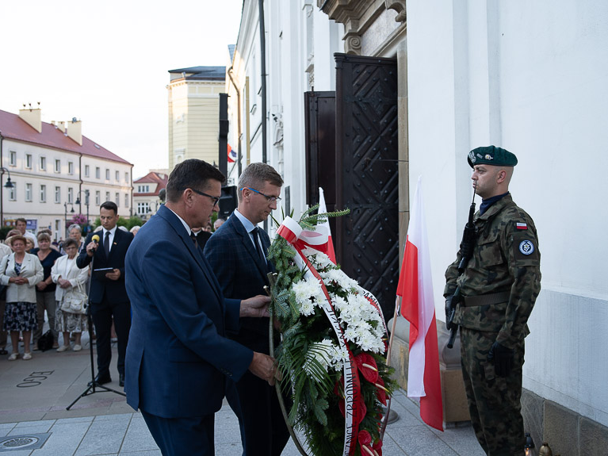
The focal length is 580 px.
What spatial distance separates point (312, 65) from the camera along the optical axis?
12.8 meters

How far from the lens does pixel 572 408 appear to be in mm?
3855

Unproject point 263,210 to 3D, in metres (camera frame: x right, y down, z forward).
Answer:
(-0.24, -0.10, 3.45)

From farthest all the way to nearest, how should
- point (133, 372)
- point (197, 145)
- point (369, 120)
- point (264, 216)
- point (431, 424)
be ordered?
point (197, 145), point (369, 120), point (431, 424), point (264, 216), point (133, 372)

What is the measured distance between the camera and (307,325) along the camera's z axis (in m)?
2.89

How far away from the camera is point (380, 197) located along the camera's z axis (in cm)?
772

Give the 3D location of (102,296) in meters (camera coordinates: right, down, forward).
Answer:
(-2.38, 0.82, 6.89)

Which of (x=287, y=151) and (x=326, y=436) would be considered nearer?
(x=326, y=436)

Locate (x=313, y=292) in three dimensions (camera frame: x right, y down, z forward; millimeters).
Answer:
(47, 316, 2853)

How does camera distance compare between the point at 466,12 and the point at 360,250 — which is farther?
the point at 360,250

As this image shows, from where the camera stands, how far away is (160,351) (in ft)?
8.77

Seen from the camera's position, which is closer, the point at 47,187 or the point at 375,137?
the point at 375,137

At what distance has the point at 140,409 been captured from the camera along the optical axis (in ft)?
9.16

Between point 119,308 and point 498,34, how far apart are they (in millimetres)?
5084

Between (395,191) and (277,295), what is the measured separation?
16.6 feet

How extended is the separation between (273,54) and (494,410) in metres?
16.4

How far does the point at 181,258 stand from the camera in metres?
2.68

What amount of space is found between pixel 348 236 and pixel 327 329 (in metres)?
4.72

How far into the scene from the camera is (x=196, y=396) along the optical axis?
2.70 metres

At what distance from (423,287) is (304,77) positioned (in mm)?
10401

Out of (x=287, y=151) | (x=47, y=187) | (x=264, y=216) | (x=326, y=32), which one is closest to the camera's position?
(x=264, y=216)

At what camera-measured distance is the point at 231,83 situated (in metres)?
39.5

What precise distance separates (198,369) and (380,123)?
5.54 m
